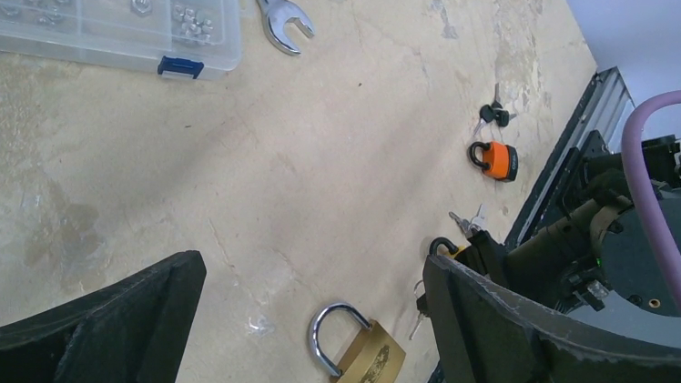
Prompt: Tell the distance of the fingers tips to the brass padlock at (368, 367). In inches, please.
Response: 9.2 inches.

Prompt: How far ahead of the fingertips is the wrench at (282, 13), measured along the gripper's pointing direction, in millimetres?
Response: 280 millimetres.

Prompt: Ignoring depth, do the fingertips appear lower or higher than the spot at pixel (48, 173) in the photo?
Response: Lower.

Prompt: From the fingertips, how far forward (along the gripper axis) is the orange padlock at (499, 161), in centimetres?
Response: 27.8 centimetres.

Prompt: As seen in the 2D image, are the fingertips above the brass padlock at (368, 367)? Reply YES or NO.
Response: YES.

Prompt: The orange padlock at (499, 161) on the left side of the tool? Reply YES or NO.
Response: NO.

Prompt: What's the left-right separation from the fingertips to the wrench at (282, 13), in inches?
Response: Left 1.5 inches.

